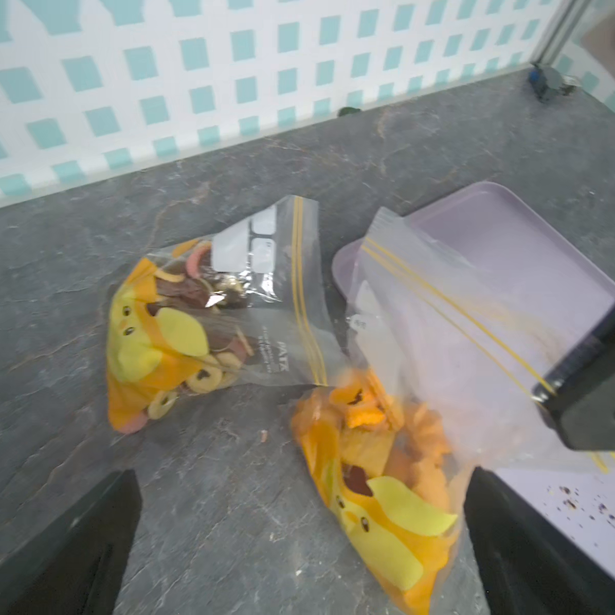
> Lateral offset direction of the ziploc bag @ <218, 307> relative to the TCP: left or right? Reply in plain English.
For alignment with the ziploc bag @ <218, 307>, the direction of travel is left.
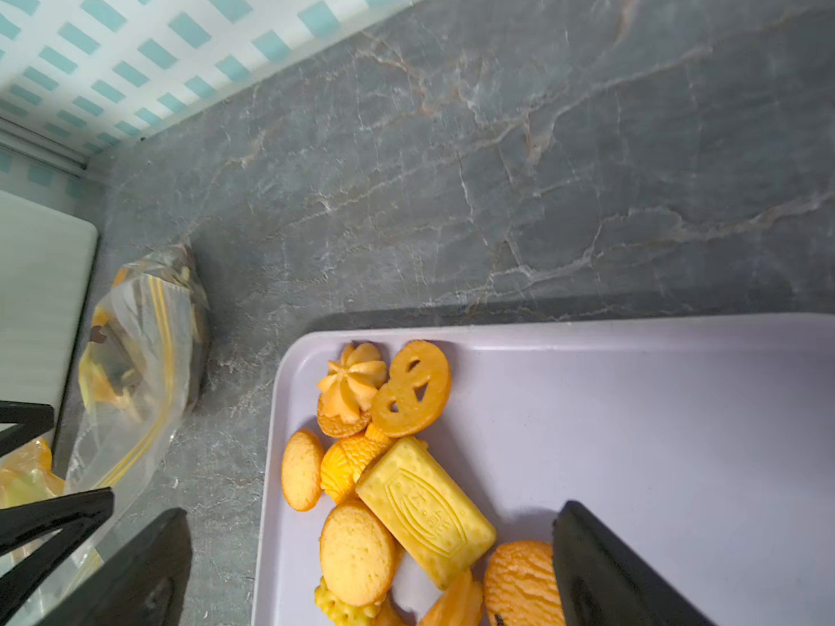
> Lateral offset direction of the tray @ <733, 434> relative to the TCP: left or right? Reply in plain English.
For alignment with the tray @ <733, 434>, the direction of travel is right.
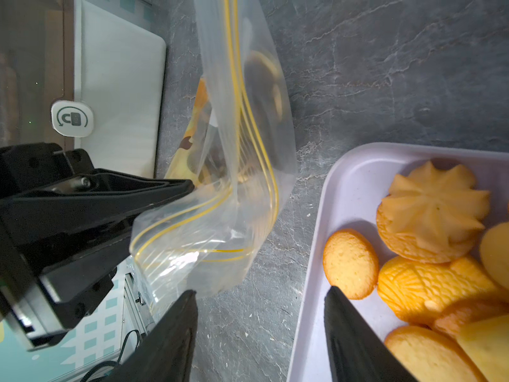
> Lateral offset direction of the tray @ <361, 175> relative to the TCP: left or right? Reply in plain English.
For alignment with the tray @ <361, 175>, the direction of travel is right.
